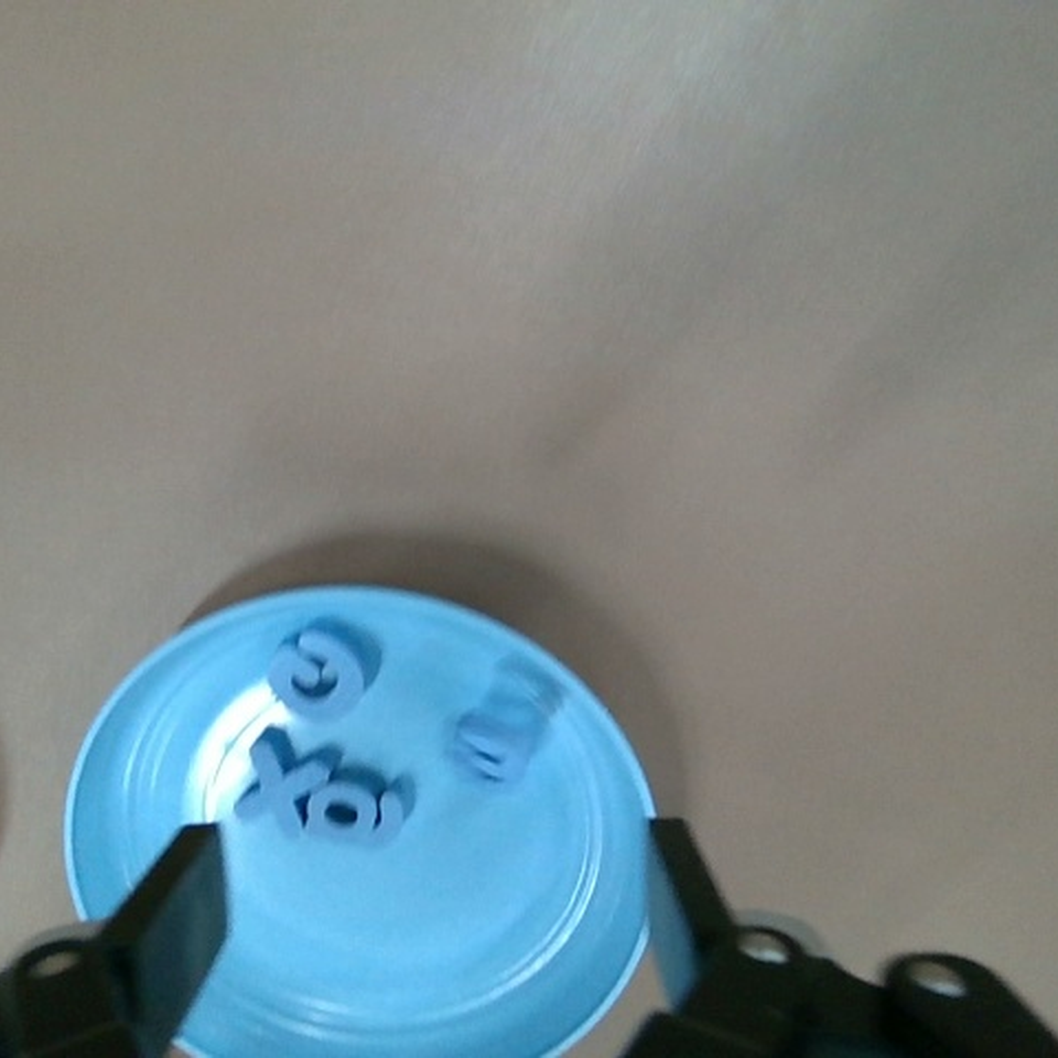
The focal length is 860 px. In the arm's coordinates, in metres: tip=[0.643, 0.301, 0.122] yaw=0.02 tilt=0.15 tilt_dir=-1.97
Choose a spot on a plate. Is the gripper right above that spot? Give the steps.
Plate: at (428, 799)
Going straight down, the gripper lands at: (478, 630)
Gap right in the picture ≈ -0.018 m
Gap up in the picture ≈ -0.067 m
Picture right, in the arm's axes = (cos(yaw), sin(yaw)) = (cos(0.02), sin(0.02)) = (1.000, 0.020)
Picture up, in the arm's axes = (-sin(yaw), cos(yaw)) = (-0.020, 1.000)
Move = gap right × picture right + gap up × picture up = -0.018 × (1.000, 0.020) + (-0.067) × (-0.020, 1.000) = (-0.017, -0.067) m
New position = tip + move = (0.643, 0.301) + (-0.017, -0.067) = (0.626, 0.234) m
Length of the move = √((-0.017)² + (-0.067)²) = 0.069 m
Lined up (within 0.02 m)? 0.069 ≥ 0.02, so no
